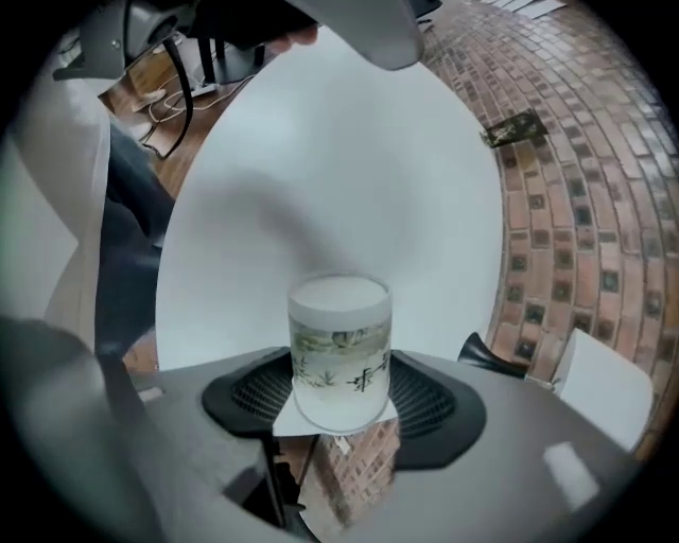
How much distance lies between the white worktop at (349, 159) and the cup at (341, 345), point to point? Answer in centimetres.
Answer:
16.8 centimeters
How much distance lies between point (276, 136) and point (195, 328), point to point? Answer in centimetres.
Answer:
18.5 centimeters
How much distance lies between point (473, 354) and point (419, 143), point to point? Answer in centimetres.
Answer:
39.4 centimeters
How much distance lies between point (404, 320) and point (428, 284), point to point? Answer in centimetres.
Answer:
6.0 centimeters
